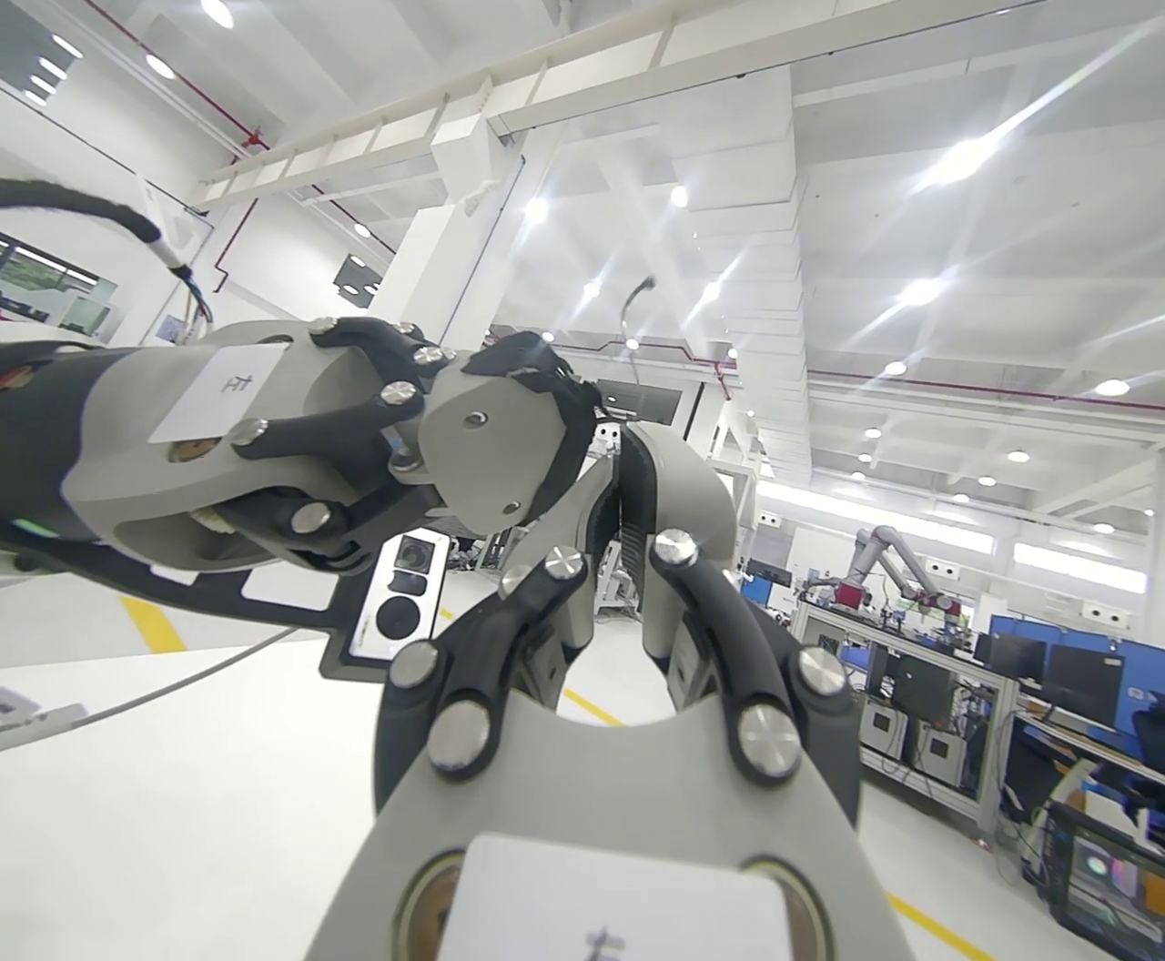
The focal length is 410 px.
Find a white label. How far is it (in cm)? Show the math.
Position in the image: (528, 899)
Edge pixels: (455, 897), (783, 897)
Size in pixels = 783 − 455 = 328 px
True size ≈ 3.5 cm
Depth = focal length × true size ÷ size in pixels = 410 × 3.5 ÷ 328 = 4.4 cm
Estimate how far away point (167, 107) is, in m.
4.48
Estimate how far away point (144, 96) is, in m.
4.30
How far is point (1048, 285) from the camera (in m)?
3.18
